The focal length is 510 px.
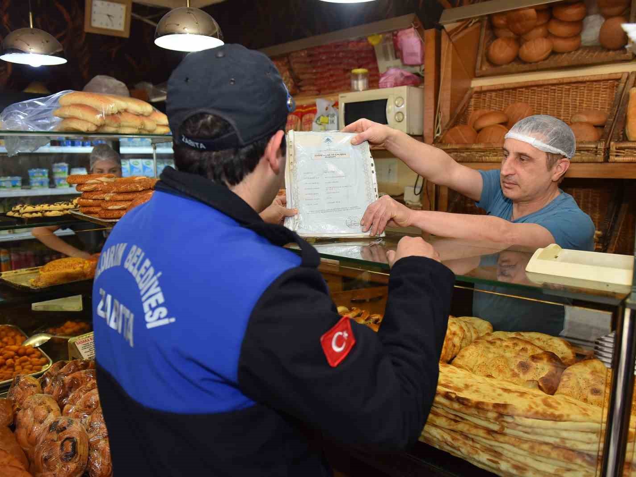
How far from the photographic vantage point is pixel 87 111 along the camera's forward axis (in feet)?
6.80

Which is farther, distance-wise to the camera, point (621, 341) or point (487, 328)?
point (487, 328)

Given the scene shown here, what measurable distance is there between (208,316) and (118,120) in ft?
5.62

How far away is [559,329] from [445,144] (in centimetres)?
207

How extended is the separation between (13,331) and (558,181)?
8.60 feet

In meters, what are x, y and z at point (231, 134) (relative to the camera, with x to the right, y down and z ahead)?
(-0.14, -0.17, 0.86)

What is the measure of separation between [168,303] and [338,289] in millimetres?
967

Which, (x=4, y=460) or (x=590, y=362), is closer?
(x=590, y=362)

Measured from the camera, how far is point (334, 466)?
5.00 ft

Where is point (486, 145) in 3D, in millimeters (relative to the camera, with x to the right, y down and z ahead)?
(960, -531, 2897)

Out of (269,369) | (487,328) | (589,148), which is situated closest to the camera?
(269,369)

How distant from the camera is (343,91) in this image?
4.36 metres

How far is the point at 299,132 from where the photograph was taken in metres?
1.52

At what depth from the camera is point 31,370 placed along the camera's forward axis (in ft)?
7.05

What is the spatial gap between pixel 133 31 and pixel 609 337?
6.89m

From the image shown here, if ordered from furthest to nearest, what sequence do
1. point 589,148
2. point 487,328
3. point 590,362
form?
point 589,148 → point 487,328 → point 590,362

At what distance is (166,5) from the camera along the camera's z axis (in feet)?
18.6

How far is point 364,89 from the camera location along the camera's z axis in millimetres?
3935

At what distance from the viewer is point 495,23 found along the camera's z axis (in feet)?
10.7

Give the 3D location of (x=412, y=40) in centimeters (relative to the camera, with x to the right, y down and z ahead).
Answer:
(67, -141, 363)

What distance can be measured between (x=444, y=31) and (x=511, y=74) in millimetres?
548

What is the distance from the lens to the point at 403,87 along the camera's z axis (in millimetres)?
3458

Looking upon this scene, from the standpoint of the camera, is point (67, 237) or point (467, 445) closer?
point (467, 445)
